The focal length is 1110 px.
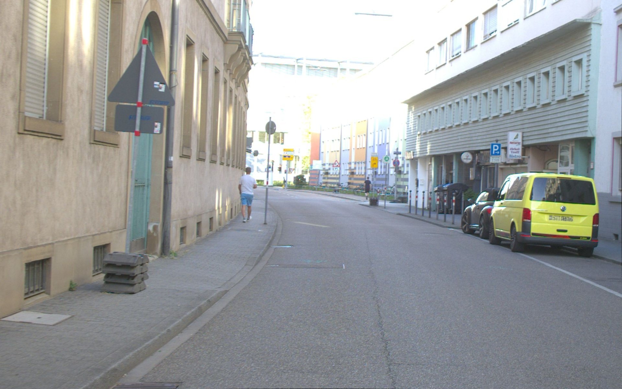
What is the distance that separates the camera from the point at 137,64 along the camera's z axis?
52.1 ft

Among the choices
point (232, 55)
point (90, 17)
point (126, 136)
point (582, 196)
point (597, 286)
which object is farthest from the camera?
point (232, 55)

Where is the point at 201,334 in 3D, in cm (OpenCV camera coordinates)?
(-107, 142, 1105)

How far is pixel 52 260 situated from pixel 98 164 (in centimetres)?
201

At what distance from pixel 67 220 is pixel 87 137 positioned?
121cm

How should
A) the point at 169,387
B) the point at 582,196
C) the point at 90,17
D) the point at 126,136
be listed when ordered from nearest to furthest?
the point at 169,387, the point at 90,17, the point at 126,136, the point at 582,196

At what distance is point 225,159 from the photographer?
89.0 ft

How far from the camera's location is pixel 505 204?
2891cm

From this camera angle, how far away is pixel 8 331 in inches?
386

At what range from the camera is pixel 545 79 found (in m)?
39.0

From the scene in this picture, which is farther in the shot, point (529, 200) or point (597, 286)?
point (529, 200)

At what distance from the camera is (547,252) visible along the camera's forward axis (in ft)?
84.4

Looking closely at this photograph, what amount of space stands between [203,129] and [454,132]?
35.2 metres

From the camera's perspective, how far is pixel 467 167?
54.3 metres

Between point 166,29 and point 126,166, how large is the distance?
3.53 m

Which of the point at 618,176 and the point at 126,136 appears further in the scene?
the point at 618,176

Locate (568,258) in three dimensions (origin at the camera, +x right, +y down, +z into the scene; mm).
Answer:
(5543, 1443, 23670)

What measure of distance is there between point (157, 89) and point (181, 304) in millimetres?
2747

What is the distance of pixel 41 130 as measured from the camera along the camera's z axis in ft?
37.4

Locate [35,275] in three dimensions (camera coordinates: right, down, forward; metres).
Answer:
(-2.88, 0.89, 11.69)

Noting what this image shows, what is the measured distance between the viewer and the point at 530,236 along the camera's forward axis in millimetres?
25469

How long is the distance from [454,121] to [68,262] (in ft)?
146
